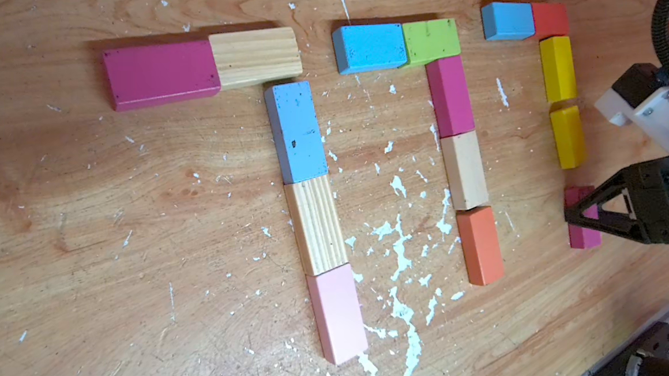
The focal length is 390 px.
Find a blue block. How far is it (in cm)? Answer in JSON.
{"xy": [290, 108], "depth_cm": 25.3}
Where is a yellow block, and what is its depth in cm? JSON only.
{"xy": [555, 50], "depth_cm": 39.5}
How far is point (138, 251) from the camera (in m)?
0.222
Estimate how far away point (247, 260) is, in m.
0.251
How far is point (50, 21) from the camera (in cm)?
20.6
